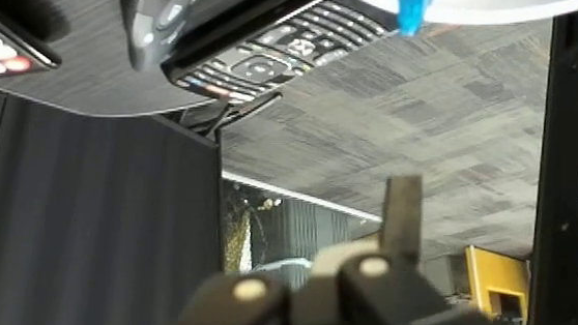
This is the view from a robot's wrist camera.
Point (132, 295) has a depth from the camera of two hundred thirty-three centimetres.
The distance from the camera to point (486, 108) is two hundred seventy-three centimetres.
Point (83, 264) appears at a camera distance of two hundred twenty centimetres.
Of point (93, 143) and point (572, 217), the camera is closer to point (572, 217).
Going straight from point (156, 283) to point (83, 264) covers twenty-nine centimetres.
